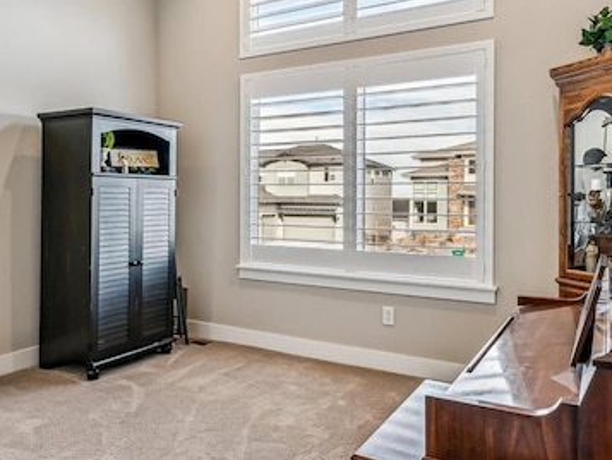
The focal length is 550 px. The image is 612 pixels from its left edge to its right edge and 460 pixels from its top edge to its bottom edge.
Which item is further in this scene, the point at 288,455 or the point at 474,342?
the point at 474,342

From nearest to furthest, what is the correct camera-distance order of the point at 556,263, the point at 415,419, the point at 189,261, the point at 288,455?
the point at 415,419 → the point at 288,455 → the point at 556,263 → the point at 189,261

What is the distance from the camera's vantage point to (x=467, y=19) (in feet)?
11.4

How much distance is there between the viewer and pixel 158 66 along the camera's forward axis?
4.73 metres

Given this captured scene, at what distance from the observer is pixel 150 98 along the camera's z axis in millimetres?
4694

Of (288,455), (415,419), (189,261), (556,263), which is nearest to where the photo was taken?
(415,419)

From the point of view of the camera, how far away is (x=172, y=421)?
117 inches

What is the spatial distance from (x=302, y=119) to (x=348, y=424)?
2184mm

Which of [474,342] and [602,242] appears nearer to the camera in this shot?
[602,242]

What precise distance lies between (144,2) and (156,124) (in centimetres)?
133

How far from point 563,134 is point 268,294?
236cm

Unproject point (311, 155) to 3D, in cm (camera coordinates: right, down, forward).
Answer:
(3, -57, 408)

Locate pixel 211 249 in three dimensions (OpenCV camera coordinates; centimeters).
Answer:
(-80, 16, 455)

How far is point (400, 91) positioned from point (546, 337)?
225 centimetres

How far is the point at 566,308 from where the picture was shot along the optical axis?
228 centimetres

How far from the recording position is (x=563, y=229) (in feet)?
9.99

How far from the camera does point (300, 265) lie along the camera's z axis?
4.18m

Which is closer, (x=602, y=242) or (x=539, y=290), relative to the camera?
(x=602, y=242)

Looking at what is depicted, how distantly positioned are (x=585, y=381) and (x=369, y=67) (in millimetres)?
3031

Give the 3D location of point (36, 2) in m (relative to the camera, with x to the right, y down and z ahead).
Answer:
(-1.94, -1.64, 3.73)

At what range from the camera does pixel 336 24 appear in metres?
3.94

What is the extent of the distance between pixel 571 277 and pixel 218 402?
81.6 inches

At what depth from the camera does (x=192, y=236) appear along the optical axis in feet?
15.2
